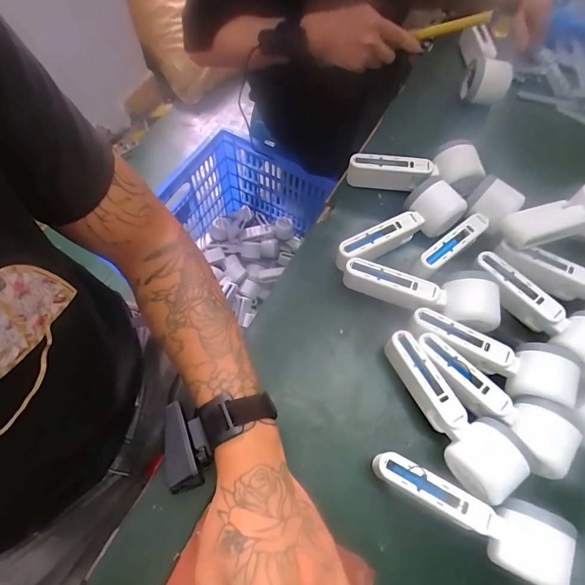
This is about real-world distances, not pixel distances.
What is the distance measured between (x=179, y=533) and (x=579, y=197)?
1.814ft

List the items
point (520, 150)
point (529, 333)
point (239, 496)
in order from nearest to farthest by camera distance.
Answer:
point (239, 496), point (529, 333), point (520, 150)

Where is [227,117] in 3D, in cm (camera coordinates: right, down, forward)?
(-22.3, -59.9, 126.8)

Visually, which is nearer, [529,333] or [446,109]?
[529,333]

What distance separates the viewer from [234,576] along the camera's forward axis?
0.803ft

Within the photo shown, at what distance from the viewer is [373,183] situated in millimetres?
472

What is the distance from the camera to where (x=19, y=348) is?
0.275 m

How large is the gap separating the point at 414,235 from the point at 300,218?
2.094 ft

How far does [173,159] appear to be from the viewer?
51.60 inches

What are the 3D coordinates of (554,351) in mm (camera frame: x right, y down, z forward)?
(256, 57, 362)

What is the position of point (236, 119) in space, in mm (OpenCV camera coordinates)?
(-190, -592, 1267)

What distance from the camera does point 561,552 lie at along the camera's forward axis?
28.9cm

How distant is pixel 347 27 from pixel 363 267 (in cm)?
30.3

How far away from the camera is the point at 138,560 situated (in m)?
0.322

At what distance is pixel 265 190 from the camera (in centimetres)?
100.5

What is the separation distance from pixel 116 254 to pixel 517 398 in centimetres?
40.6

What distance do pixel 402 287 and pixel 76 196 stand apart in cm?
31.0

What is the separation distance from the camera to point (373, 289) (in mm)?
409

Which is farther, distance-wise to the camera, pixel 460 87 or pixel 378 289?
pixel 460 87

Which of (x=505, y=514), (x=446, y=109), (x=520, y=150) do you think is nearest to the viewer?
(x=505, y=514)

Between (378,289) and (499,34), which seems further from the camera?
(499,34)

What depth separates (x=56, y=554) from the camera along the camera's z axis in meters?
0.431

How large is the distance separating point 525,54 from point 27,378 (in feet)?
2.492
